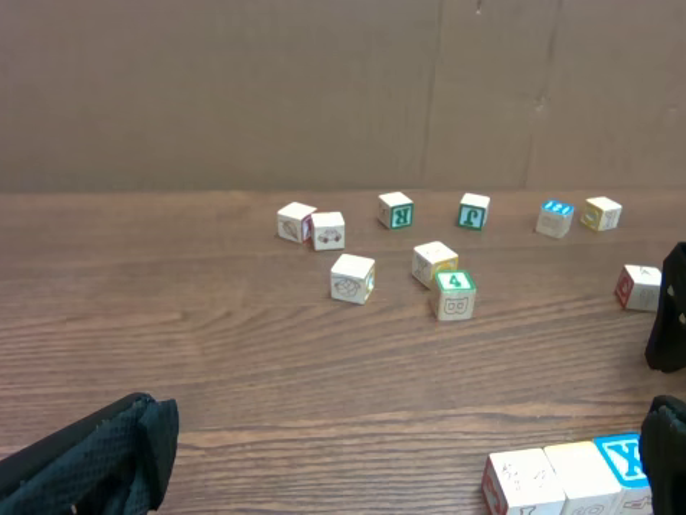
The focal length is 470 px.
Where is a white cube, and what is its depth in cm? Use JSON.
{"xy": [522, 491], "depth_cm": 23.2}
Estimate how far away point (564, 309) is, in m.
0.41
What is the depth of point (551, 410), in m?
0.32
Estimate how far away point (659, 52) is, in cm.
59.5
